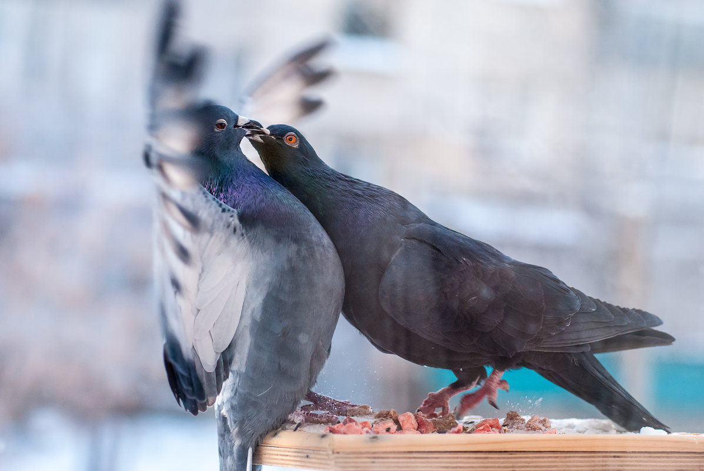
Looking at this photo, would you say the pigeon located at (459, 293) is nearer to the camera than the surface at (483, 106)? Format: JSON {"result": true}
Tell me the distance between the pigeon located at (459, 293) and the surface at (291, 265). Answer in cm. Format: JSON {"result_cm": 11.1}
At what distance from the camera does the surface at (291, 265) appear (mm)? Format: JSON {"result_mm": 519}
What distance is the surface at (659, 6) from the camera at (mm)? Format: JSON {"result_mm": 673}
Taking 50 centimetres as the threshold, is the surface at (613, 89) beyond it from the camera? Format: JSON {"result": true}
